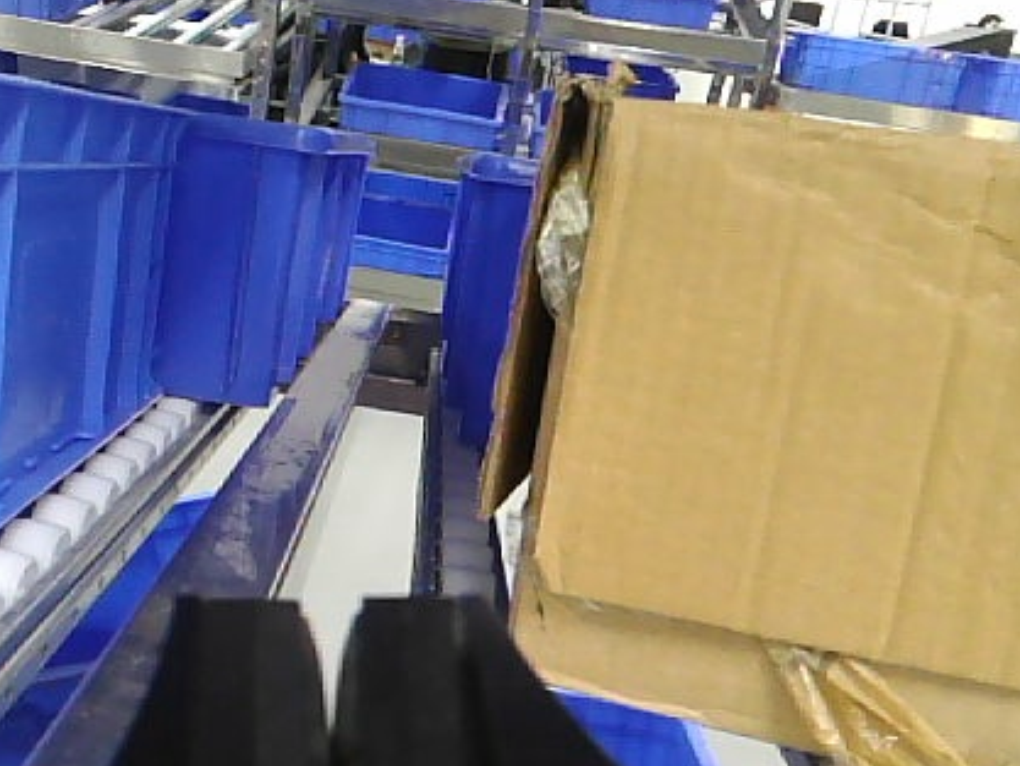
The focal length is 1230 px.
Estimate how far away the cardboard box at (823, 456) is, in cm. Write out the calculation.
Real size ≈ 18.8 cm
Endpoints: (786, 741), (867, 128)
Apparent size = √((867 − 786)² + (741 − 128)²) = 618 px
Distance from the camera = focal length × real size / apparent size = 1230 × 18.8 / 618 = 37.4 cm
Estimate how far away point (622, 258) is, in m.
0.371
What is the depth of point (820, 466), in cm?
36.6
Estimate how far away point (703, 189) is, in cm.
36.5
